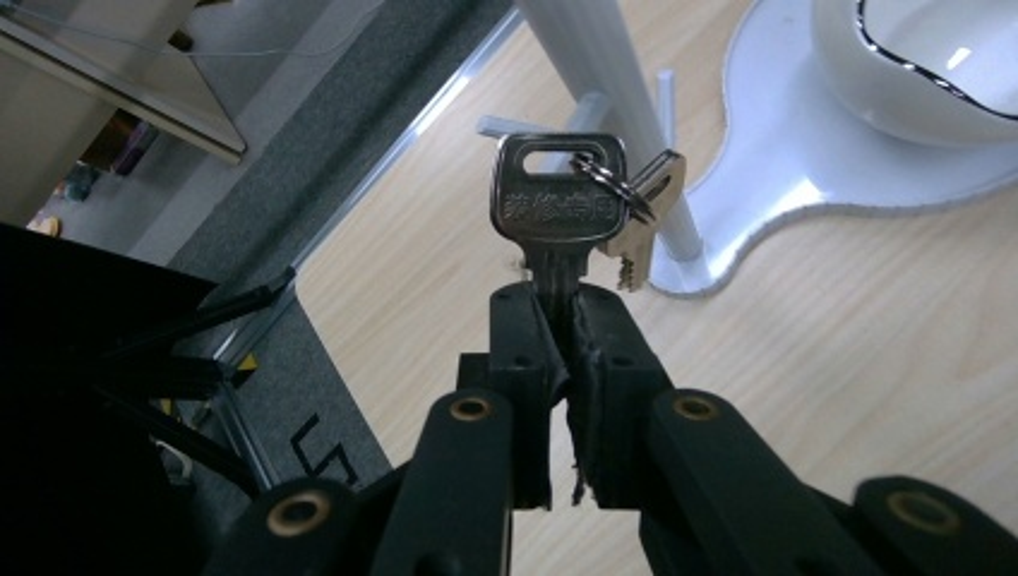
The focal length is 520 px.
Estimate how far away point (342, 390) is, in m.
1.10
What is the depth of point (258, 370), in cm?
120.9
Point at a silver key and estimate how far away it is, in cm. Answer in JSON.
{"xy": [555, 212], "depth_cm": 10.5}
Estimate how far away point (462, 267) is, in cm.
36.0
